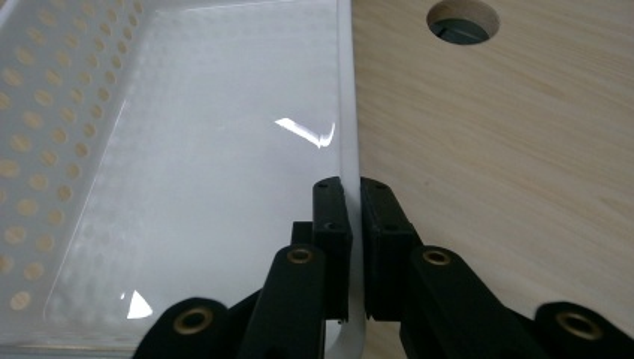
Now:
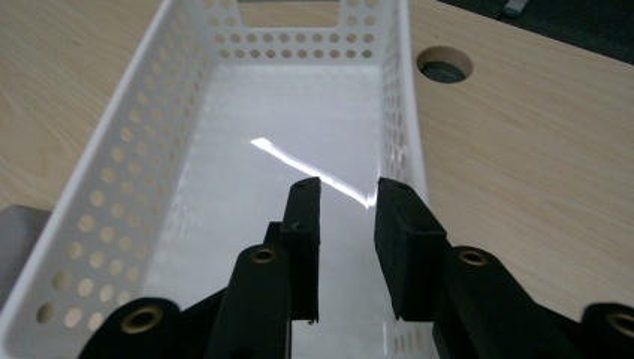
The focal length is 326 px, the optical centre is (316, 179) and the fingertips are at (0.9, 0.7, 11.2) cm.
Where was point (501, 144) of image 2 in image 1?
[537, 122]
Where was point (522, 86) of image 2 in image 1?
[565, 45]
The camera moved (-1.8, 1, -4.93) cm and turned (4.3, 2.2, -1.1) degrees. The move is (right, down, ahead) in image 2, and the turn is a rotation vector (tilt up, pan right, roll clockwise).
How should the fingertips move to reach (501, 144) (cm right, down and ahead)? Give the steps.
Same point in image 1: (537, 122)
Lens distortion: small
Corrected for the turn = (537, 122) rotated by (-4.3, -2.2, 1.1) degrees = (518, 152)
Shift in x = 518 - 501 = 17 px
Pixels from centre = 518 - 316 = 202 px
Depth = (focal length × move right - pixels from centre × move ahead) / shift = (326 × (-1.8) - 202 × (-4.93)) / 17 = (-586.8 - (-995.86)) / 17 = 409.06 / 17 = 24.1 cm
Right of the camera = (x - centre x) × depth / focal length = (501 - 316) × 24.1 / 326 = 13.7 cm
Down from the camera = (y - centre y) × depth / focal length = (144 - 179) × 24.1 / 326 = -2.6 cm
From the fingertips = (right, down, depth) - fingertips = (13.7, -2.6, 24.1) - (0.9, 0.7, 11.2) = (12.8, -3.3, 12.9) cm
Would closing now pinch that exact spot? no
